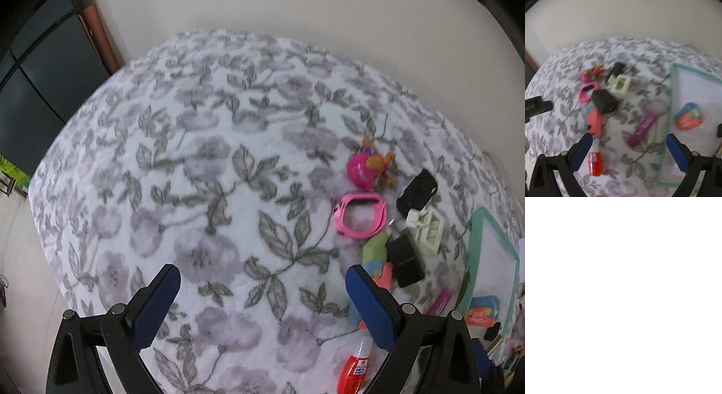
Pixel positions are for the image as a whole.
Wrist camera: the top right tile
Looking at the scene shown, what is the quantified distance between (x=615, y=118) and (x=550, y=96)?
0.936 ft

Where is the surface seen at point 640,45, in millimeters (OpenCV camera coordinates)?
(68, -219, 337)

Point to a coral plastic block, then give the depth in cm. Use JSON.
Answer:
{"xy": [594, 123], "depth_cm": 18.2}

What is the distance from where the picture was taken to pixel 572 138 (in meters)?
0.191

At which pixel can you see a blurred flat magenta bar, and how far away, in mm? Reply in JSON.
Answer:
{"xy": [642, 127], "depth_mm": 174}

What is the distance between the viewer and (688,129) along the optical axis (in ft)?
0.440

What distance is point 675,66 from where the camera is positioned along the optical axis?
9.09 inches

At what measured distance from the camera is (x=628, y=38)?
1.271ft

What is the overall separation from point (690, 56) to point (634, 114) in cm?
32.6

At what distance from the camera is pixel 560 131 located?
20.4 cm

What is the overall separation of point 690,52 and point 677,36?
118 mm

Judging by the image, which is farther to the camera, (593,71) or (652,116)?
(593,71)

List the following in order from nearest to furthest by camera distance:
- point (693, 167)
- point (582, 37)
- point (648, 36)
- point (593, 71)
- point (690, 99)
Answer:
point (693, 167) → point (690, 99) → point (593, 71) → point (648, 36) → point (582, 37)

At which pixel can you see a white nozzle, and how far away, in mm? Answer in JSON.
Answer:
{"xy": [595, 147], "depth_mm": 175}

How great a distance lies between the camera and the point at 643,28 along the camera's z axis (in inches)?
14.11

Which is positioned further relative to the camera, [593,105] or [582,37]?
[582,37]

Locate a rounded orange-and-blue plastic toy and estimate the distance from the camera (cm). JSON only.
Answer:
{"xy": [689, 117], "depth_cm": 12.1}

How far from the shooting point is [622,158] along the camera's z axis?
0.157m

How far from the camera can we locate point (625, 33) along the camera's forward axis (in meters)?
0.410

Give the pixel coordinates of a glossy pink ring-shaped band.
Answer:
(587,91)

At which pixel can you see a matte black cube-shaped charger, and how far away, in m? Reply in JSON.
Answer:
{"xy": [604, 101], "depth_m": 0.180}

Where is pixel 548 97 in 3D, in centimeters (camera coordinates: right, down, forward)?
(-30.0, -1.4, 28.4)

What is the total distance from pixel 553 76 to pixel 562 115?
265 mm
